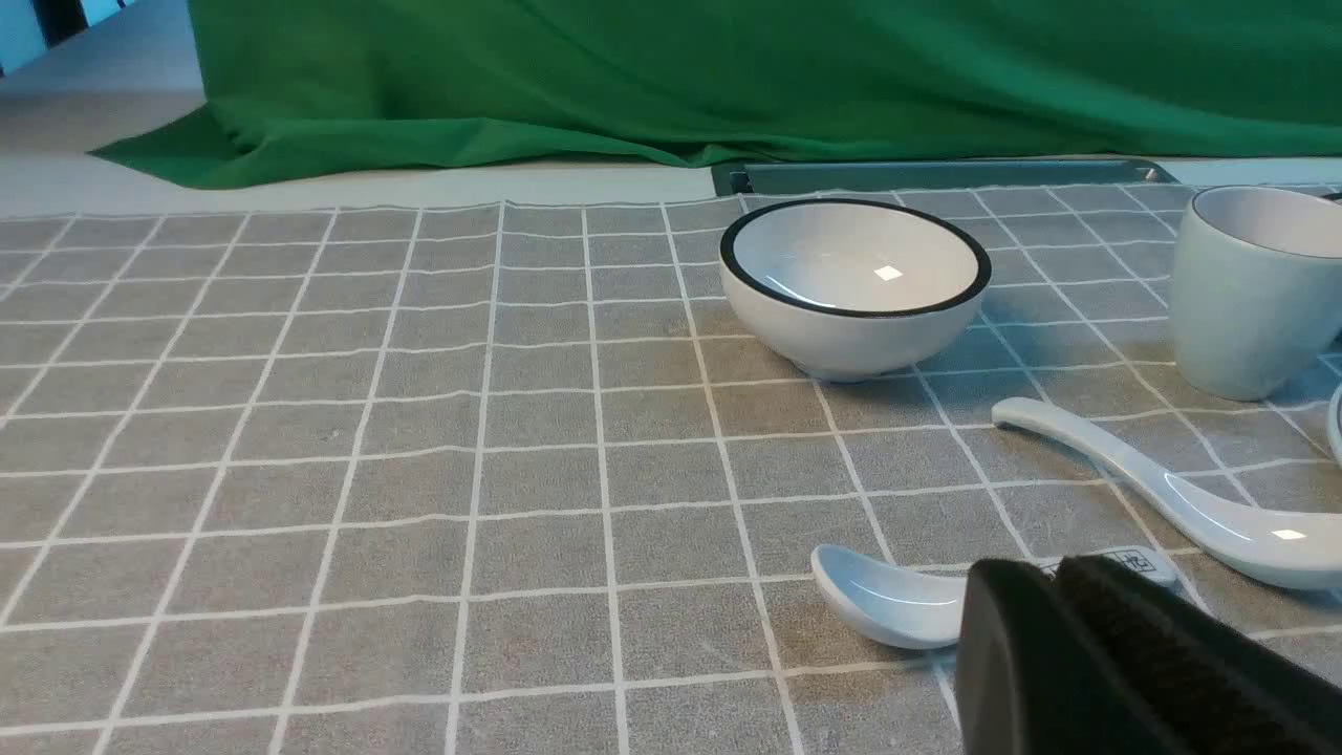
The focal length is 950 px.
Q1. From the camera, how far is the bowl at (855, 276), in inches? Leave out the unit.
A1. 18

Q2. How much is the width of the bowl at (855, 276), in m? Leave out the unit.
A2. 0.10

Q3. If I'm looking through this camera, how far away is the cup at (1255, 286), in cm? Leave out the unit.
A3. 37

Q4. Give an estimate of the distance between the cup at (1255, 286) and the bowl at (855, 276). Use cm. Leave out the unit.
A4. 16

